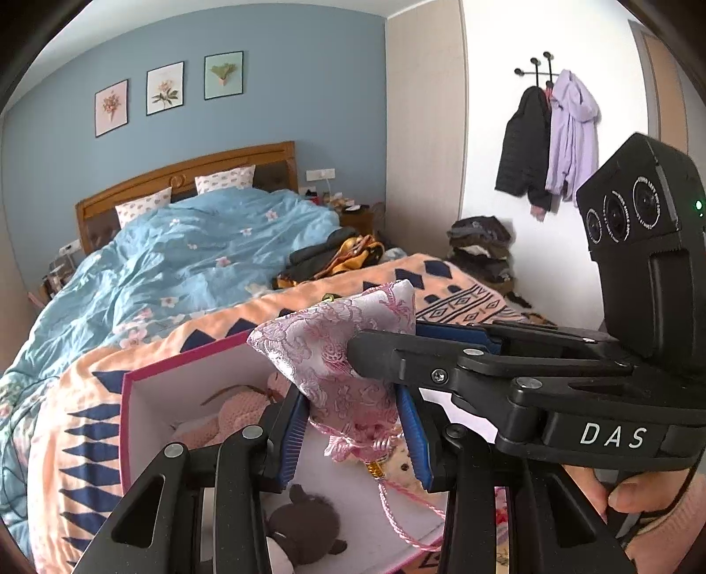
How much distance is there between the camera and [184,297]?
26.80 inches

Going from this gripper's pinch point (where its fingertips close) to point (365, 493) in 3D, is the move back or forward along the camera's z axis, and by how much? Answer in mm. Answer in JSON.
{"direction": "forward", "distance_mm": 89}

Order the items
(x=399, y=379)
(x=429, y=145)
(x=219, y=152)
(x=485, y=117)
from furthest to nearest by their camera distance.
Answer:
(x=429, y=145)
(x=219, y=152)
(x=485, y=117)
(x=399, y=379)

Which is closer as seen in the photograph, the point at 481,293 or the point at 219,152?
the point at 481,293

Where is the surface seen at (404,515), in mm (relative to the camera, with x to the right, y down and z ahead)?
(46, 192, 201)

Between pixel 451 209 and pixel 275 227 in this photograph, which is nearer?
pixel 275 227

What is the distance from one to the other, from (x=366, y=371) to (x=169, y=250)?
1.16m

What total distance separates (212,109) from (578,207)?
7.614 ft

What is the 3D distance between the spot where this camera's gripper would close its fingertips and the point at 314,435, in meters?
0.18

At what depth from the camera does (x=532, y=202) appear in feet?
3.72

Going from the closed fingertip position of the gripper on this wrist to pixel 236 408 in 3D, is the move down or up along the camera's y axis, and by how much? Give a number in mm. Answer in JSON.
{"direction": "down", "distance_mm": 59}

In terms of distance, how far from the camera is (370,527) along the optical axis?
19.1 cm

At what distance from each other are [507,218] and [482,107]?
735 mm

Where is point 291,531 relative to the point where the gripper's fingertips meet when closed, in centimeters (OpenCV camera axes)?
(-4.7, 13.0, 2.0)

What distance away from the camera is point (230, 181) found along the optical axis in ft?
4.88

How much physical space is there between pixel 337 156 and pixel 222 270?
1.67 meters

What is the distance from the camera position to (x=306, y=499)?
18.4 centimetres

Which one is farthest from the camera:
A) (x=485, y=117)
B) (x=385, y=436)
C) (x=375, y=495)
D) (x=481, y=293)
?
(x=485, y=117)

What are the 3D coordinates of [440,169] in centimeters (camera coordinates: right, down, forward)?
(61.0, -101.6, 169.9)

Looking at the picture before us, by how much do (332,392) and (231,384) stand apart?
215 mm

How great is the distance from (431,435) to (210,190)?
6.103ft

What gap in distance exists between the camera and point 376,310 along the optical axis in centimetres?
11.0

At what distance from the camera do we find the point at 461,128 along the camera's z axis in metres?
1.39

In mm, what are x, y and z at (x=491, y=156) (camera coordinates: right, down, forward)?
(832, -943, 1309)

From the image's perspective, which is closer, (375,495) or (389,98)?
(375,495)

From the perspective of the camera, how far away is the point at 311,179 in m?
1.99

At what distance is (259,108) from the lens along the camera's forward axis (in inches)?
58.46
